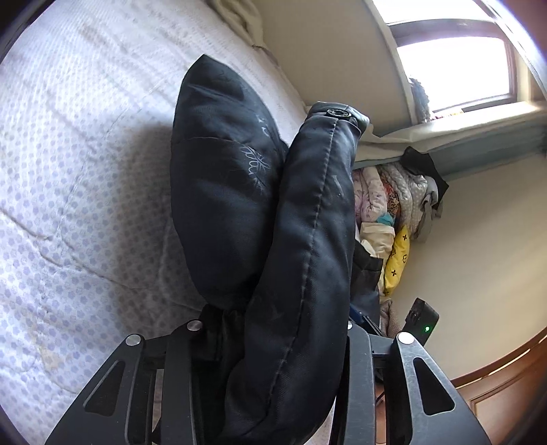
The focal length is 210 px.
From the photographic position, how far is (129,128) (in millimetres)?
130

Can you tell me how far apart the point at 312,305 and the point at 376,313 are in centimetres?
39.7

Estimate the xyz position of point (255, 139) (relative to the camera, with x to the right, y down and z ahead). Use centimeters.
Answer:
(-0.6, -5.1, 10.7)

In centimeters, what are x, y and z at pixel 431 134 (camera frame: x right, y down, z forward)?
(83.5, -49.6, 73.4)

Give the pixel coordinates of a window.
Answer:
(451, 62)

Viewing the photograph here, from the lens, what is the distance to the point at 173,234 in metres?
0.15

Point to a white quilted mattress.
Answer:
[85, 188]

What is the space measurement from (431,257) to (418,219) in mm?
311

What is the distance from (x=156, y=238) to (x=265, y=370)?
113 millimetres

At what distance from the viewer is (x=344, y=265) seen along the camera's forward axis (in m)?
0.08

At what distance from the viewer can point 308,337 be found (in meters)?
0.07

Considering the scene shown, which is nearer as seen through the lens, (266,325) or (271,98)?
(266,325)

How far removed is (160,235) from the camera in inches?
5.38

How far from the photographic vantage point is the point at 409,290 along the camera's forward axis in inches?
39.08

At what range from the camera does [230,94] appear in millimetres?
110

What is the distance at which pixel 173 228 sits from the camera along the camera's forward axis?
149 mm

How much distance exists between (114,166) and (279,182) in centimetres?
11.5

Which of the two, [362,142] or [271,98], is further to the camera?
[362,142]

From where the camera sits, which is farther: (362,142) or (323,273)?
(362,142)
